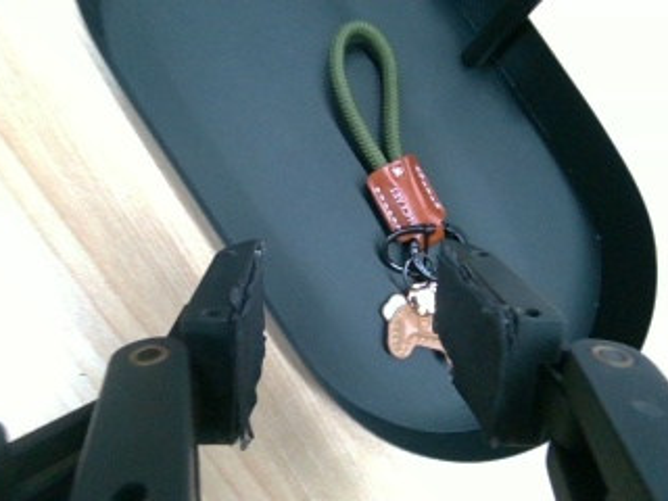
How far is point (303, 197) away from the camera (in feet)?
0.66

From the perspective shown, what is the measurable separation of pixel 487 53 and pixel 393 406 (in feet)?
0.53

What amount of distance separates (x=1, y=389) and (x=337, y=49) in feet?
0.67

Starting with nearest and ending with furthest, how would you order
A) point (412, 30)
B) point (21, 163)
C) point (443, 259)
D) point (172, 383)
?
point (172, 383), point (443, 259), point (21, 163), point (412, 30)

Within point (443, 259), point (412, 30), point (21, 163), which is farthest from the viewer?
point (412, 30)

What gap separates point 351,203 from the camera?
8.02 inches

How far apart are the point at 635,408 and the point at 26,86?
234mm

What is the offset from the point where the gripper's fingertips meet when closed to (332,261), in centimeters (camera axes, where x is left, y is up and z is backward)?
(0.4, 0.1, -8.8)

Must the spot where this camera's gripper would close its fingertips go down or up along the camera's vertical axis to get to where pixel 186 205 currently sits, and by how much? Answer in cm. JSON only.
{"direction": "up", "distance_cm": 2.6}

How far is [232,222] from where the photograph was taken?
19.7 centimetres

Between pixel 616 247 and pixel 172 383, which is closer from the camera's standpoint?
pixel 172 383

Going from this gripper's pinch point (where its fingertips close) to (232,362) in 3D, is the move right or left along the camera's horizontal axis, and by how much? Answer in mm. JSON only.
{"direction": "left", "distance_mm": 20}

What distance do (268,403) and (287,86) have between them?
0.461 ft

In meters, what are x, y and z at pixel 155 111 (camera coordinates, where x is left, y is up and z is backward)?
(0.079, 0.061, -0.196)

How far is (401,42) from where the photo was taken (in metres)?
0.21

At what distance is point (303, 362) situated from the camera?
194 mm

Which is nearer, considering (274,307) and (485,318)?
(485,318)

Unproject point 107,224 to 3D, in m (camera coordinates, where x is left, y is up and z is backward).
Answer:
(0.097, 0.011, -0.190)

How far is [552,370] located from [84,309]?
18.0 centimetres

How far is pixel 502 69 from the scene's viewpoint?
0.21 m

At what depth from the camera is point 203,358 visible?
7.2cm

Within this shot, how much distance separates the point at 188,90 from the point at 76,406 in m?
0.14

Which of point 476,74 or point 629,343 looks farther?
point 476,74

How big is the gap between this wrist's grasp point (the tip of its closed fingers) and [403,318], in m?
0.10

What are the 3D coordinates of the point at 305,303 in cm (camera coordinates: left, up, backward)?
(1.2, -2.3, -19.8)

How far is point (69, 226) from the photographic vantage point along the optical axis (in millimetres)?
188

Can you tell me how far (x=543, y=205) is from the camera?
214 millimetres
